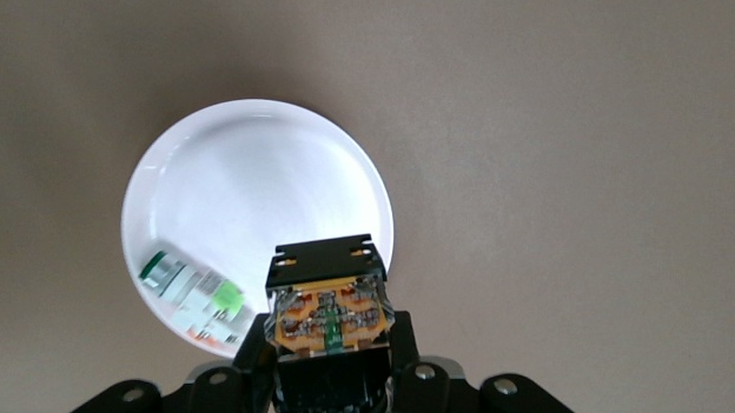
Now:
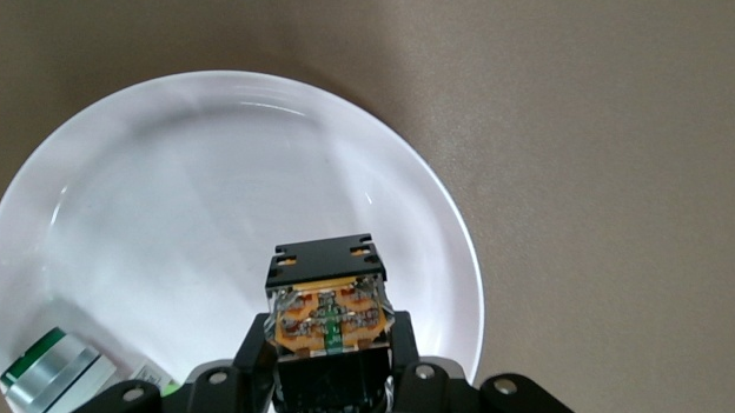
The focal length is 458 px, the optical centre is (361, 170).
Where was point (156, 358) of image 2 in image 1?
[215, 267]
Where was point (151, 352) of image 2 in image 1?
[213, 264]
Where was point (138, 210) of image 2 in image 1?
[199, 183]
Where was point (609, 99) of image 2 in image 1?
[451, 94]
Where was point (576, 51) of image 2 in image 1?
[428, 70]
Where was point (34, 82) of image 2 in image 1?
[138, 119]
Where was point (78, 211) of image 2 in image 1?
[166, 186]
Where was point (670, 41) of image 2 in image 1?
[480, 59]
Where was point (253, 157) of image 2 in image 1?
[259, 147]
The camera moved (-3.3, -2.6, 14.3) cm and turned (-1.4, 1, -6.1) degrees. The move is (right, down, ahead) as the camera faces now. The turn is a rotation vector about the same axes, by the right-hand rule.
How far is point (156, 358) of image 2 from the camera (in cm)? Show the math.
In image 1: (215, 267)
Lens distortion: small
With the camera's turn undone = (215, 267) rotated by (1.4, -1, 6.1) degrees = (198, 239)
Shift in y = 239 - 358 = -119 px
Pixels from centre = 239 - 170 = 69 px
Depth = (focal length * move down - pixels from centre * move ahead) / shift = (458 * (-2.6) - 69 * 14.3) / (-119) = (-1190.8 - 986.7) / (-119) = -2177.5 / (-119) = 18.3 cm
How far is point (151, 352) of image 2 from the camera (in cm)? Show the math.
In image 1: (213, 264)
Lens distortion: small
With the camera's turn undone = (213, 264) rotated by (1.4, -1, 6.1) degrees = (196, 236)
Shift in y = 236 - 352 = -116 px
Pixels from centre = 236 - 170 = 66 px
Depth = (focal length * move down - pixels from centre * move ahead) / shift = (458 * (-2.6) - 66 * 14.3) / (-116) = (-1190.8 - 943.8) / (-116) = -2134.6 / (-116) = 18.4 cm
